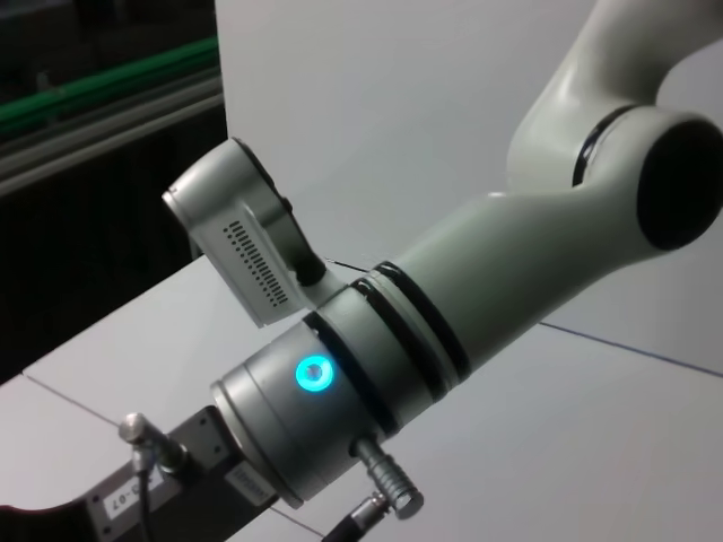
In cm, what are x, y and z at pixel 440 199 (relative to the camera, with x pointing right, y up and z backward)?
(10.0, 8.8, -80.3)

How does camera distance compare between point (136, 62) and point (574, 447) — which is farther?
point (136, 62)

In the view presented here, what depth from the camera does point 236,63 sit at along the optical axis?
917 mm

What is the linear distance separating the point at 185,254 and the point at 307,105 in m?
1.82

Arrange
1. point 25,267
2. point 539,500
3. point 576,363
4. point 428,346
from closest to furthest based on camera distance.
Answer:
point 428,346
point 539,500
point 576,363
point 25,267

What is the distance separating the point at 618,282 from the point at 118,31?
6.584ft

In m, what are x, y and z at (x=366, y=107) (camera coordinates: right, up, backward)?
(0.015, 0.198, -0.815)

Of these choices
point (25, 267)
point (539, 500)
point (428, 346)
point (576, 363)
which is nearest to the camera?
point (428, 346)

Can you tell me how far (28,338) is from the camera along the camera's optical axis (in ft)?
7.09

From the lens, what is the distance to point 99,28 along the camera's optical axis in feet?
7.22

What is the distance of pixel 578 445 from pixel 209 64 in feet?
6.77

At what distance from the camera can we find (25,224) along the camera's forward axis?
2001 millimetres

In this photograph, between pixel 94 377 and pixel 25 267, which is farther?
pixel 25 267

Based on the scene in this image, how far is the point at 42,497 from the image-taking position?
65.0 centimetres

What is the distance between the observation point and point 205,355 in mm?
811

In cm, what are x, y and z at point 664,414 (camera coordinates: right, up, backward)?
(29.5, -13.4, -66.0)

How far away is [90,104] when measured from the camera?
2068mm

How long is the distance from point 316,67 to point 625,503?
1.898 ft

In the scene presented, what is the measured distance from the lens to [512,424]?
672 millimetres

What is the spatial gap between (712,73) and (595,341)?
0.964ft

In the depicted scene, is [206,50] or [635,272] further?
[206,50]

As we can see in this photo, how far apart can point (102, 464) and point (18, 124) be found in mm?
1531

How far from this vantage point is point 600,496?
0.59m
